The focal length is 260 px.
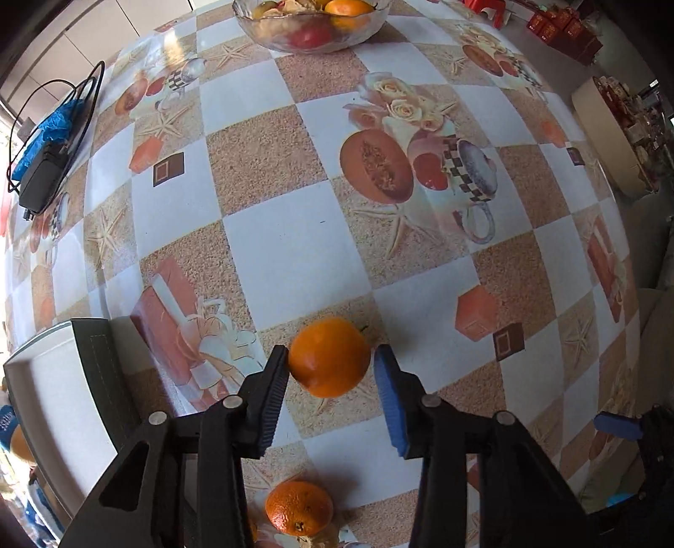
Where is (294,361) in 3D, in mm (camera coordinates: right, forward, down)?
(-15, 104, 31)

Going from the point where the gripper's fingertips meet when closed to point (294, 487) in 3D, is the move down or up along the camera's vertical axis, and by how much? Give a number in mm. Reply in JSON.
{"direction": "down", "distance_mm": 74}

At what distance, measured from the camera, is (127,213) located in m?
0.131

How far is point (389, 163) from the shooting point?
0.136 metres

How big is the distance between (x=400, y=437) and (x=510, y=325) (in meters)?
0.112

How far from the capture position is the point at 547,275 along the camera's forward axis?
0.134 meters

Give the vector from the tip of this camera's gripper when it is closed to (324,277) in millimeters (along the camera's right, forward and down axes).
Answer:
(-3, 1, -40)

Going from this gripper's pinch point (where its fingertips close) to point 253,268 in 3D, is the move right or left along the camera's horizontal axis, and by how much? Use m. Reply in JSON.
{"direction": "left", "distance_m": 0.040}

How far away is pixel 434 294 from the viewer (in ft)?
0.433

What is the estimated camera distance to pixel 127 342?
0.126 m

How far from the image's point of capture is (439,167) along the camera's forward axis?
137mm

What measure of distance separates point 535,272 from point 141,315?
0.255 metres

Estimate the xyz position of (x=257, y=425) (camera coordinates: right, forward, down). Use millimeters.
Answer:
(-23, 69, 42)

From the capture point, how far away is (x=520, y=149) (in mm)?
140

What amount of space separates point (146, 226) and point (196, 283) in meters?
0.057

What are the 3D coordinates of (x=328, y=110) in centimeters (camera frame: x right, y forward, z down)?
(-0.2, 13.8, -11.4)

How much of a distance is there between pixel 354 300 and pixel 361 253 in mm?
25

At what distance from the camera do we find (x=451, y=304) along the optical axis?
0.432ft

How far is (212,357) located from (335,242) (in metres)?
0.091

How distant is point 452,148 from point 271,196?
0.393 ft

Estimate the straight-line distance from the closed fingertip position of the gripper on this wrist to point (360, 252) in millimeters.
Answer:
55

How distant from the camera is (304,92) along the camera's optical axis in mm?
140
